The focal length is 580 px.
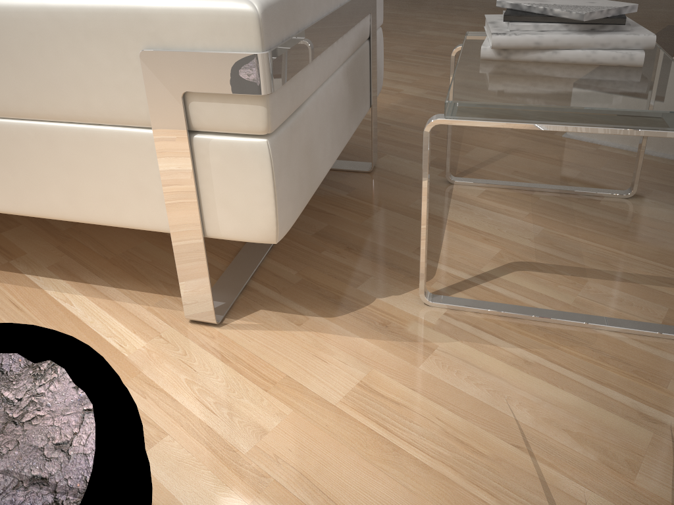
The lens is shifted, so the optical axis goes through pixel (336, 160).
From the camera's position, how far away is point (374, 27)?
1476mm

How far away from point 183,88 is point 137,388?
479 millimetres

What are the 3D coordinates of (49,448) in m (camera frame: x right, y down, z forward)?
(-0.21, 0.21, 0.43)

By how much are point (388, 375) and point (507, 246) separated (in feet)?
1.52

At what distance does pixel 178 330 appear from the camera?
1.03m

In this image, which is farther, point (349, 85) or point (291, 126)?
point (349, 85)

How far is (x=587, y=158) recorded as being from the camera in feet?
5.43

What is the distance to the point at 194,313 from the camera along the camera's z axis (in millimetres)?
1032

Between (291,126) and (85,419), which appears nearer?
(85,419)

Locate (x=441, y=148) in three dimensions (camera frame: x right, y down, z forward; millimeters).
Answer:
(318, -37, 1759)

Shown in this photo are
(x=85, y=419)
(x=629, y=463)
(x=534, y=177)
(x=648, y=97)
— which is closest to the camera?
(x=85, y=419)

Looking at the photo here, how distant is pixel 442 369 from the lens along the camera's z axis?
3.03ft

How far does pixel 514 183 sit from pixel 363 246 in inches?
19.1

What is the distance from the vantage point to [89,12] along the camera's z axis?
0.85m

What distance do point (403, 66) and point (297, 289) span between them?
1.73 meters

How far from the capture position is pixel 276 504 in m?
0.73

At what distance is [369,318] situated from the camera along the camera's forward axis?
1045 mm

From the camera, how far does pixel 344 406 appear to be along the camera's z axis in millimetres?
864

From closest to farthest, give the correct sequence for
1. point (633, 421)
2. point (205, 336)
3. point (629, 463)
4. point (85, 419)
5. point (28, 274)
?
point (85, 419)
point (629, 463)
point (633, 421)
point (205, 336)
point (28, 274)

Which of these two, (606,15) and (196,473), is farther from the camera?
(606,15)

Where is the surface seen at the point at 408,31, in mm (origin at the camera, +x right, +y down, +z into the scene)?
(421, -763, 3400)

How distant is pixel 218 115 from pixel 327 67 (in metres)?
0.31

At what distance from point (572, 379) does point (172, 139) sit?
72cm
